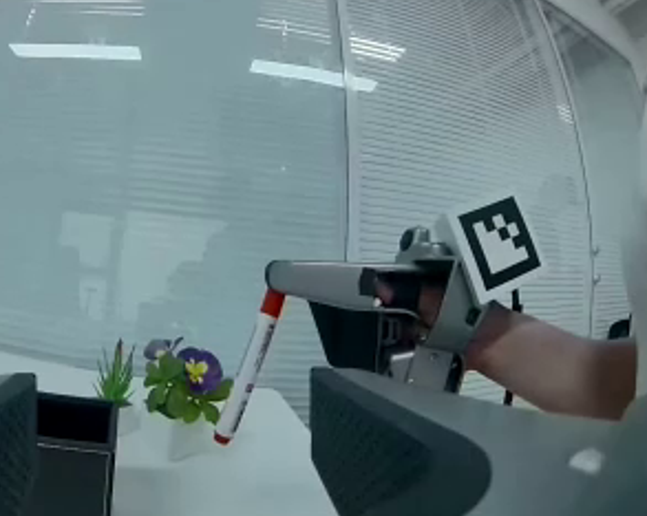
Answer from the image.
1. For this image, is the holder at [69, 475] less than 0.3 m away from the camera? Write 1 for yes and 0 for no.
1
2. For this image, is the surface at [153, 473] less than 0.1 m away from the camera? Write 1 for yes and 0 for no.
0
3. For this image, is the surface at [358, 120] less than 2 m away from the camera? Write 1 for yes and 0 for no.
1
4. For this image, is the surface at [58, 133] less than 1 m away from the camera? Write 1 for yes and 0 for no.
1
